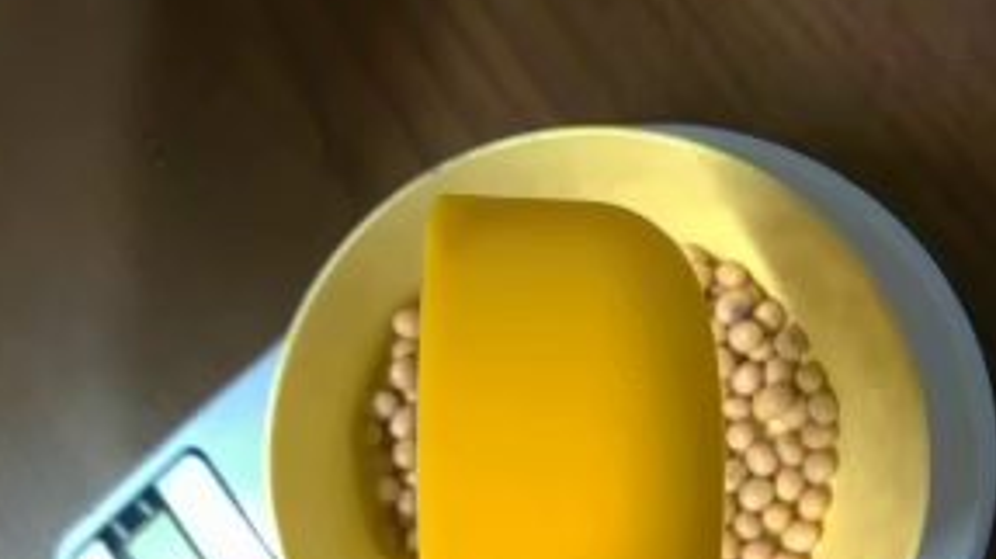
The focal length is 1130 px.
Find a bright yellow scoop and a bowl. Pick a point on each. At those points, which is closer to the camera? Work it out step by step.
Bright yellow scoop: at (570, 376), depth ≈ 11.0 cm
Bowl: at (723, 210), depth ≈ 20.8 cm
Compare the depths: 11.0 < 20.8
Closer: bright yellow scoop
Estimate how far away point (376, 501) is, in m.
0.239
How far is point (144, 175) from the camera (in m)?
0.317
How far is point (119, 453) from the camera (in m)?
0.320
